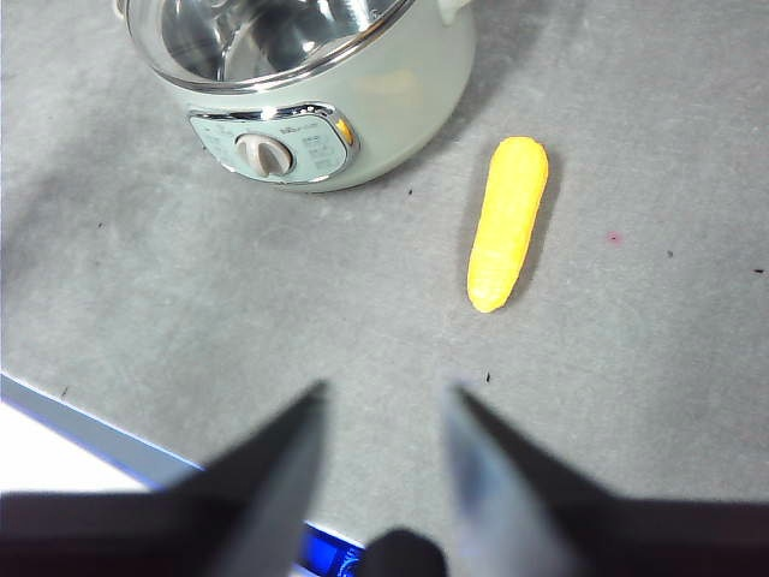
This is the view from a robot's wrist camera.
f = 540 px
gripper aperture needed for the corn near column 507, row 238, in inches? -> roughly 1.5 inches
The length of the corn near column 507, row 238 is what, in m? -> roughly 0.129 meters
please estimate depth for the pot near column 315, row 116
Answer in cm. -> roughly 35.0 centimeters
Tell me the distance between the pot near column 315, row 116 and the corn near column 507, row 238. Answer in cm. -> roughly 15.1 centimeters
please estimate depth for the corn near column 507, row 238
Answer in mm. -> roughly 369 millimeters
